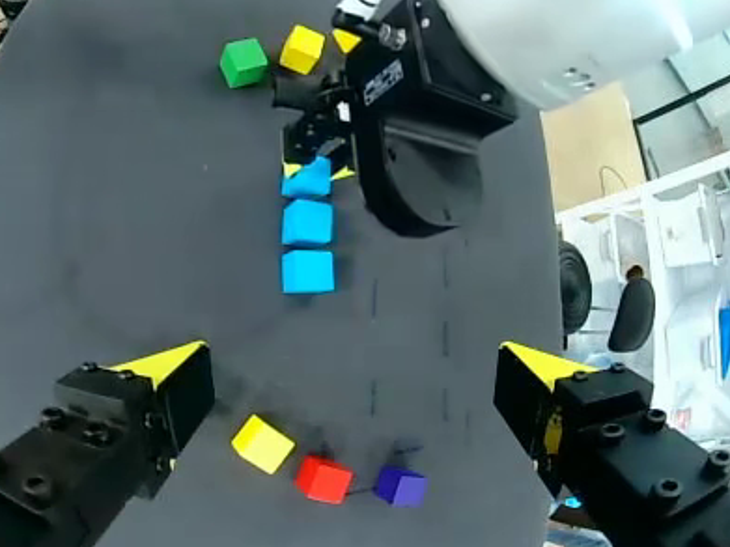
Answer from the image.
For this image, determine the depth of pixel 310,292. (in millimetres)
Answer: Approx. 298 millimetres.
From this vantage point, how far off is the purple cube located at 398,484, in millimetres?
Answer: Approx. 306 millimetres.
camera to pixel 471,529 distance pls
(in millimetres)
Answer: Approx. 377 millimetres.
